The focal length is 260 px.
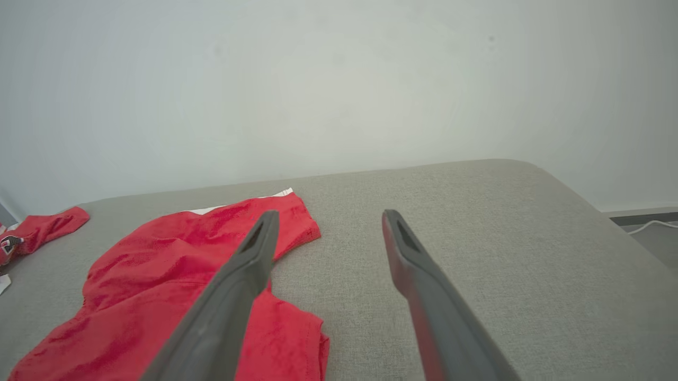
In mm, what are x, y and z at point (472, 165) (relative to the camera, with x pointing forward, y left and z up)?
(483, -252, 43)

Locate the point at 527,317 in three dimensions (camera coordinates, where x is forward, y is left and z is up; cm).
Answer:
(23.3, -17.6, -11.9)

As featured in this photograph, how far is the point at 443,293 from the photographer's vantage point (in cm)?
6.9

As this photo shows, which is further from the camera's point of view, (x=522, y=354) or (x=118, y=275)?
(x=118, y=275)

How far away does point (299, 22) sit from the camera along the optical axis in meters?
0.503

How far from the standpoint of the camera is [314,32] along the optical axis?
0.510 meters

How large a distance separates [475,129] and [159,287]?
655mm

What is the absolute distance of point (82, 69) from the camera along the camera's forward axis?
1.841ft

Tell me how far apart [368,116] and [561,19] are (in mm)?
414

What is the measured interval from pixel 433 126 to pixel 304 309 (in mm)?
500

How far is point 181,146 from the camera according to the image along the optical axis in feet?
2.135

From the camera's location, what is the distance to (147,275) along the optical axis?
28.7 cm

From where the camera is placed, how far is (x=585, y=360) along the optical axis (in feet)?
0.663

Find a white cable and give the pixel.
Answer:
(639, 230)

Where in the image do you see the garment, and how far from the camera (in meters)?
(159,281), 0.286 meters

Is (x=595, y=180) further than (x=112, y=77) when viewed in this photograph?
Yes

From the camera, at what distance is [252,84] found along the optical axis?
56.7cm

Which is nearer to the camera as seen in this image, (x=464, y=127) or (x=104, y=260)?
(x=104, y=260)

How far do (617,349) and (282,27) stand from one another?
25.66 inches
